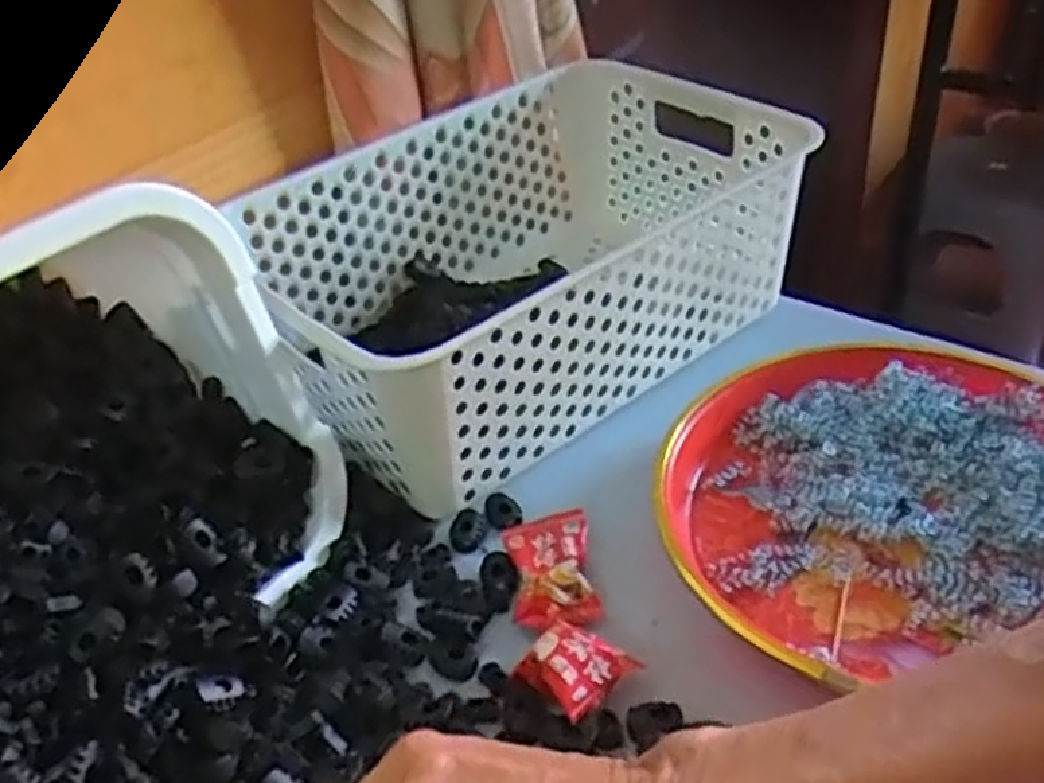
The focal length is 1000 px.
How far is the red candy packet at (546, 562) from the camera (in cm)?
45.3
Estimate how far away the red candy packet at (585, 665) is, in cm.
40.9
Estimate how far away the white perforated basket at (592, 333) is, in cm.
57.1
